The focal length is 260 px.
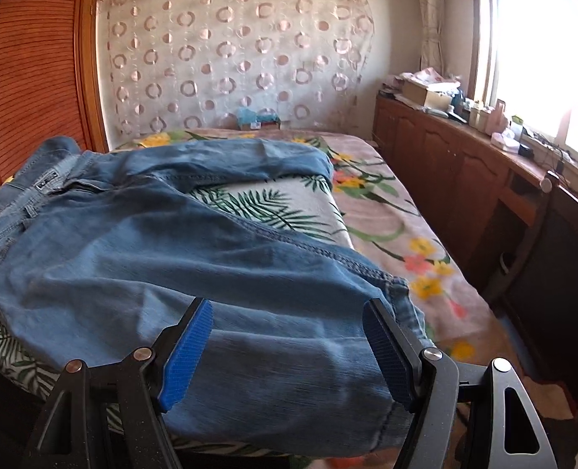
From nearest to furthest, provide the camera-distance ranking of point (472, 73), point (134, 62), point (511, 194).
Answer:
point (511, 194) < point (472, 73) < point (134, 62)

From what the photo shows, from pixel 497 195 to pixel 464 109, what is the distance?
0.871m

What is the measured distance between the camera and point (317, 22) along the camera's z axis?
159.8cm

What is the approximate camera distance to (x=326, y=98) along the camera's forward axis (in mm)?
2013

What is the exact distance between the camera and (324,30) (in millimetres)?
1649

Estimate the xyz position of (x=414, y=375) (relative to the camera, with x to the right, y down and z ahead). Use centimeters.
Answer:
(3.9, 4.5, 6.8)

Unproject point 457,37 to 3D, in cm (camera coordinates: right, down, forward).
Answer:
(129.1, -151.5, 126.7)

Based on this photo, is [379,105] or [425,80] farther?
[379,105]

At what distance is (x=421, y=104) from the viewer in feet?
4.835

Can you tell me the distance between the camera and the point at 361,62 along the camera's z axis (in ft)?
5.999

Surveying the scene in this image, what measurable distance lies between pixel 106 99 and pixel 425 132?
8.613 ft

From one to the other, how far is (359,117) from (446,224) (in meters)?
1.332

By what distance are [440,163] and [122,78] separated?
255.2 centimetres

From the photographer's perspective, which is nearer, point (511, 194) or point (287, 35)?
point (511, 194)

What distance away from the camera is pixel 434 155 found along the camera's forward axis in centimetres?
134.9

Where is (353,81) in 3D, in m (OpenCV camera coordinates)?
(0.545, -1.295, 1.936)

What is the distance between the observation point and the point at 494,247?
3.352 ft

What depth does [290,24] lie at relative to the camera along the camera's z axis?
161.2 centimetres

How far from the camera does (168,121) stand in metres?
2.033

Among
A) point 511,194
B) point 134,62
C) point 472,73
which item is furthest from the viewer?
point 134,62

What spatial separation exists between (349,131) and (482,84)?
126.7 cm

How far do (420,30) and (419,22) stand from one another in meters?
0.079

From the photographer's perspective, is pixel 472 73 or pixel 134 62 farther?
pixel 134 62
